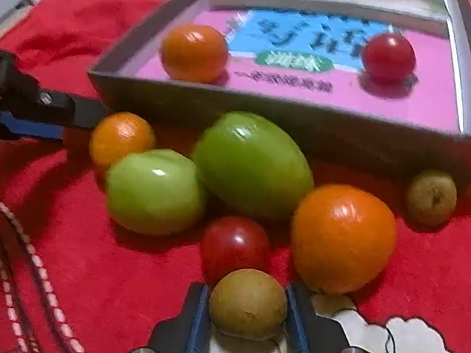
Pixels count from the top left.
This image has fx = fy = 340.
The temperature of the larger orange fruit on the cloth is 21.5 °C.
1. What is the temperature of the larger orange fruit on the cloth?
21.5 °C
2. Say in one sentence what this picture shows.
Round fruits or similar produce in several colours sit on a red cloth beside and inside a box with a pink interior, with dark gripper jaws at the bottom around a brown one.
3. I'm about to grab the big orange at column 343, row 238. How wide is it?
Close to 3.9cm.
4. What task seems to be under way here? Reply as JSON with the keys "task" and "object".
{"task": "picking up produce, perhaps to put it in the box", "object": "small brown round fruit"}
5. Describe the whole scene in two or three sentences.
A red cloth covers the surface, and a rectangular box with a pink inside and printed writing stands at the back with an orange item and a red item in it. In front of the box are green, orange, red and brown round items. Dark jaws reach in at the bottom edge, and another dark object comes in from the left.
